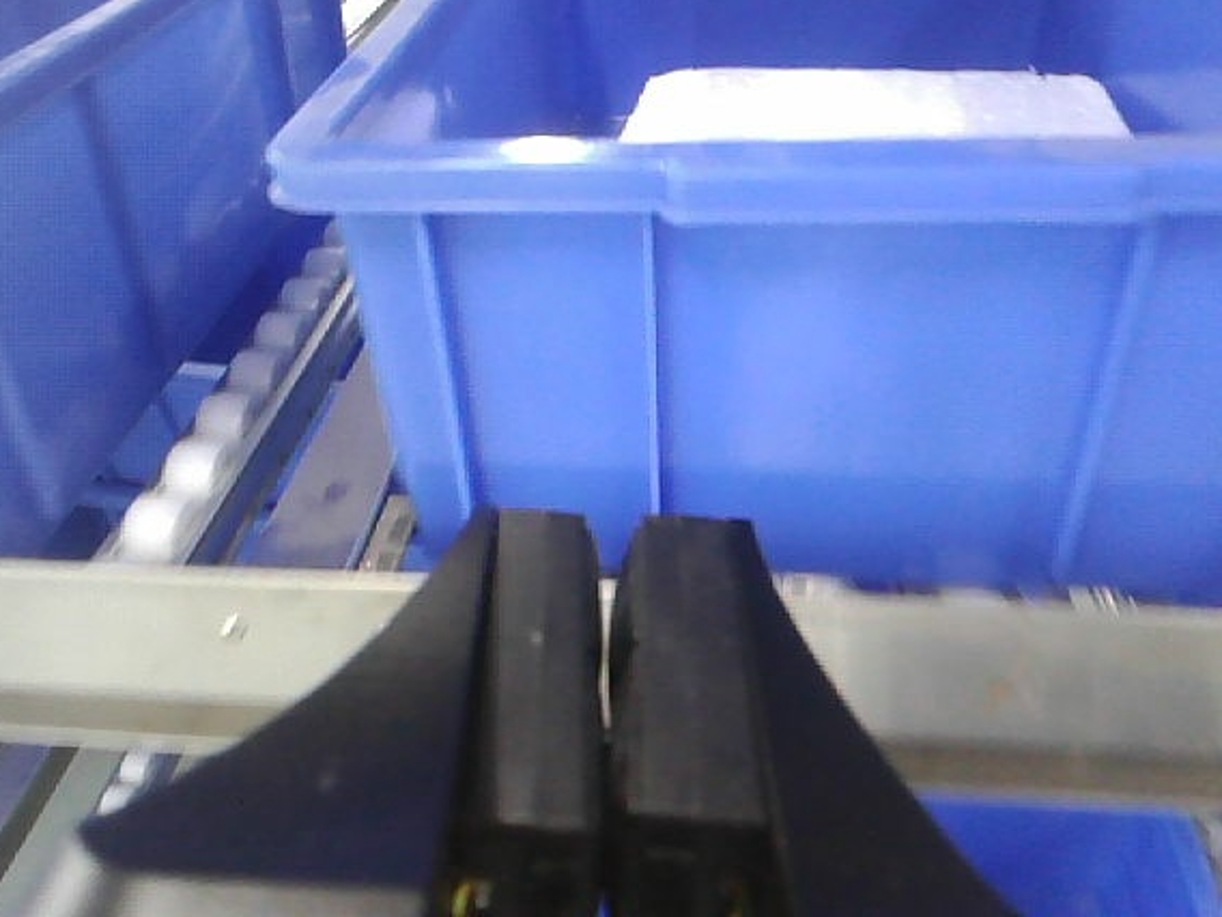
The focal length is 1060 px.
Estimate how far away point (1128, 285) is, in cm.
30.9
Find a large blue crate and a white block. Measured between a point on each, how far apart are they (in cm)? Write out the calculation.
Large blue crate: at (820, 293), depth: about 31.7 cm
White block: at (874, 106), depth: about 54.3 cm
Offset across the image: about 13.3 cm
Depth offset = 54.3 - 31.7 = 22.6 cm
Distance = sqrt(offset across the image^2 + depth offset^2) = sqrt(13.3^2 + 22.6^2) = 26.2 cm
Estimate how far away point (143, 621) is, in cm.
37.8
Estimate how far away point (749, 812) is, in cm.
7.5
